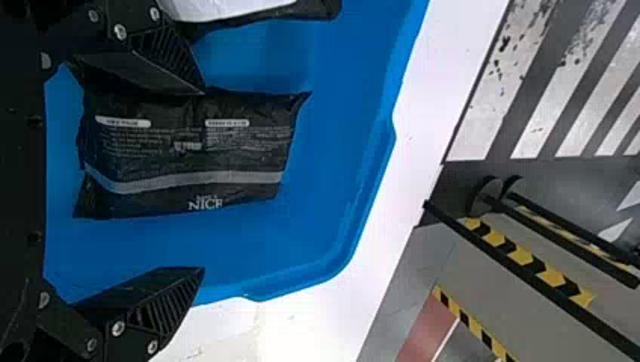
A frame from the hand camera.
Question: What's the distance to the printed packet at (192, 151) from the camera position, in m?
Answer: 0.186 metres

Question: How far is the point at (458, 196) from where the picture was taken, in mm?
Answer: 2079 millimetres

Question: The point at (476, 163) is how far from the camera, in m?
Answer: 1.991 metres

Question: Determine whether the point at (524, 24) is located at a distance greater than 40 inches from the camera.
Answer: yes

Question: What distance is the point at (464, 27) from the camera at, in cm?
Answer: 29.6 centimetres

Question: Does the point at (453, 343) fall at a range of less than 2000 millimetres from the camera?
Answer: no

